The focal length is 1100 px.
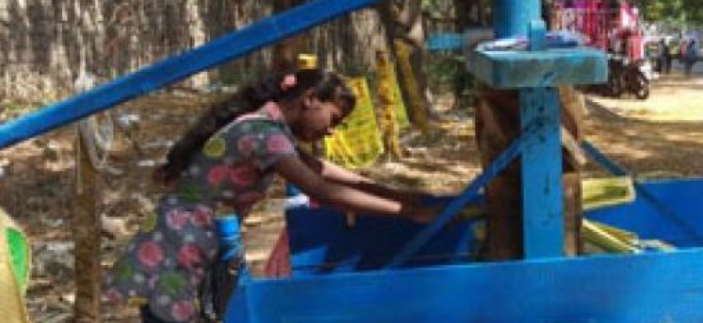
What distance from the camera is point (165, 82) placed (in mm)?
2701

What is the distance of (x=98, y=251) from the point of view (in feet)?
18.3

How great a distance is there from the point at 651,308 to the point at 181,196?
137 cm

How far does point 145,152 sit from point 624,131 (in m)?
7.05

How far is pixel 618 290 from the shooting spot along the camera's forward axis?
8.14 ft

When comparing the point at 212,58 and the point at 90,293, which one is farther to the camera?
the point at 90,293

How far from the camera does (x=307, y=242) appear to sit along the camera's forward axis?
3.65 m

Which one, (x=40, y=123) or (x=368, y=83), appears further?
(x=368, y=83)

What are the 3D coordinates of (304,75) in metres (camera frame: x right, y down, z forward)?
(-0.13, -0.25, 3.21)

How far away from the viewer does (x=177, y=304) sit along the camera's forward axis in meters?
3.12

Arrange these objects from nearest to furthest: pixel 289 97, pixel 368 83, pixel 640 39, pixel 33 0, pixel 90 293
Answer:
1. pixel 289 97
2. pixel 90 293
3. pixel 368 83
4. pixel 33 0
5. pixel 640 39

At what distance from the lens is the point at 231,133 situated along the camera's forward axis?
3.07 metres

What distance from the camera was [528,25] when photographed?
2.70 m

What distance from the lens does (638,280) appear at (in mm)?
2480

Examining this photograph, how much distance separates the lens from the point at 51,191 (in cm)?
905

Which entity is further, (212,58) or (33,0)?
(33,0)

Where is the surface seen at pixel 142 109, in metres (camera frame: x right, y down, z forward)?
(-2.58, -0.63, 14.00)

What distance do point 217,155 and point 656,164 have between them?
9.09 m

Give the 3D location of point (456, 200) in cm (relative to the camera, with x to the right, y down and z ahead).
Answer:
(28, 10, 290)

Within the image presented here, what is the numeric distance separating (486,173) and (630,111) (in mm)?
16649

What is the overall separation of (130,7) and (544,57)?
34.1 ft

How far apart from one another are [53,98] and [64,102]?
1199 cm

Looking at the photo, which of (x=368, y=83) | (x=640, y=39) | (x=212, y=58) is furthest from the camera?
(x=640, y=39)
